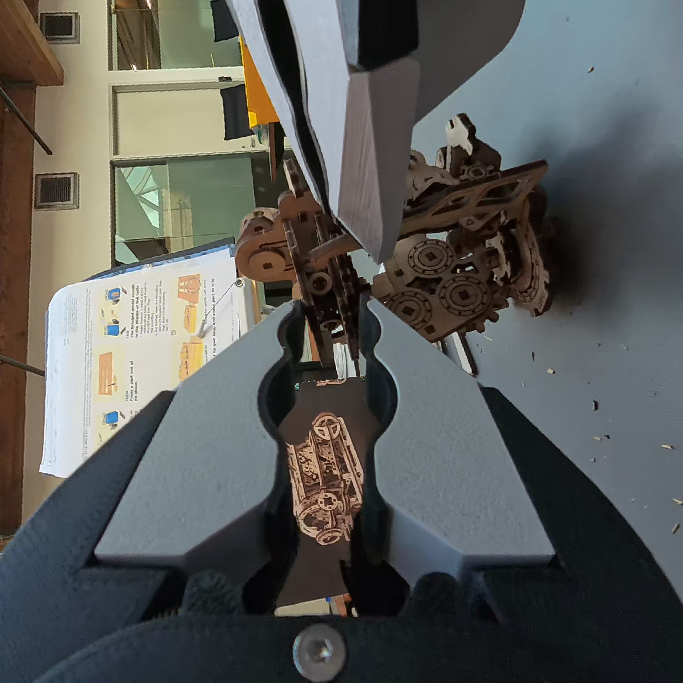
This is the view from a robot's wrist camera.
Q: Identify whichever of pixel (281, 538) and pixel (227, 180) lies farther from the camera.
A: Pixel (227, 180).
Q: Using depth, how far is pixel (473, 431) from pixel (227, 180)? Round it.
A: 533 cm.
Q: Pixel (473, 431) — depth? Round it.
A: 8 cm.
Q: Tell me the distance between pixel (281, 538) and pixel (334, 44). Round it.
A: 9 cm.
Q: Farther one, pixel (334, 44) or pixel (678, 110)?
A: Pixel (678, 110).
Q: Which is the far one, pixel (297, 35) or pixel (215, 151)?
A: Pixel (215, 151).
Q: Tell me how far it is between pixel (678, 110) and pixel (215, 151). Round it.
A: 541 cm.
